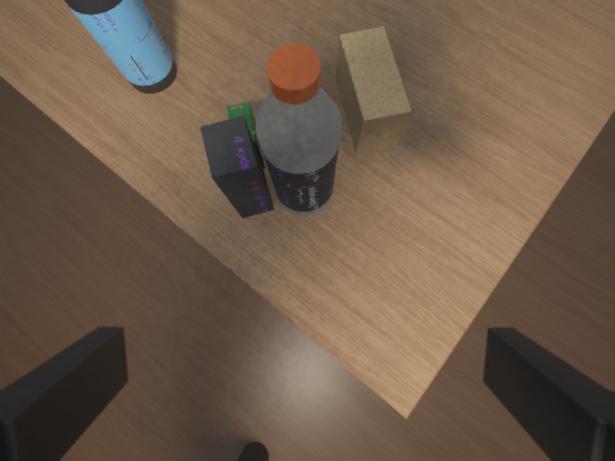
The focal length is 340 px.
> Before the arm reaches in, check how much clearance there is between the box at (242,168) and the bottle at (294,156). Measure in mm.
6 mm
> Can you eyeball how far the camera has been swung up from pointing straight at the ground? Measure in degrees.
14 degrees
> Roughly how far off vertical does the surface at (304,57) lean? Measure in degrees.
90 degrees
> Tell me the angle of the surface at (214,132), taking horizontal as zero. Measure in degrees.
0 degrees
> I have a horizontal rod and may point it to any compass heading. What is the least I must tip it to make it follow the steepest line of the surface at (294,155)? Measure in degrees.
65 degrees
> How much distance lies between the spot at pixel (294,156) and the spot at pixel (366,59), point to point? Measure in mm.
165 mm
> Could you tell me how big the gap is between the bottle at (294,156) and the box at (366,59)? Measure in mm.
39 mm
